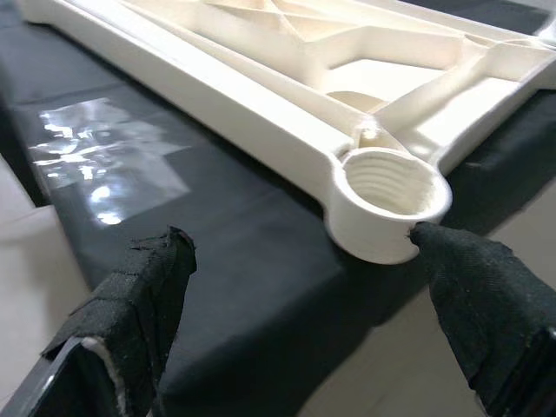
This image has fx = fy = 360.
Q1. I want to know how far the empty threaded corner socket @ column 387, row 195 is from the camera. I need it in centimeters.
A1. 18.9 cm.

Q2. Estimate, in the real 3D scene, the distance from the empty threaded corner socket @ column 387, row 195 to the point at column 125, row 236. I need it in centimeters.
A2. 14.1 cm.

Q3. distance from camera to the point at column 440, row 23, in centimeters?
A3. 40.3 cm.

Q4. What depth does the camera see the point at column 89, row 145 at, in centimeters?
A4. 24.7 cm.

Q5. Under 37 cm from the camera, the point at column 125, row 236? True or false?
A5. True.

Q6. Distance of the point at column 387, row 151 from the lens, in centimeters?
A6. 18.1 cm.

